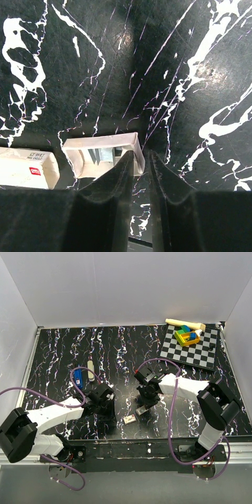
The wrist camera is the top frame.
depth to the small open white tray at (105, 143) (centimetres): 14.3
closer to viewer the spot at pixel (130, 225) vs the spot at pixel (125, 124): spot at pixel (125, 124)
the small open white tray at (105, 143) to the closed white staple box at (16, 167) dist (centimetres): 7.7
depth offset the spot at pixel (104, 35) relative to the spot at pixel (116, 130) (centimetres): -3.8
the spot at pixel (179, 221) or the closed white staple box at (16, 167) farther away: closed white staple box at (16, 167)
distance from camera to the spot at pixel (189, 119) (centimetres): 13.2
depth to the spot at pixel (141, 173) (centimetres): 15.2
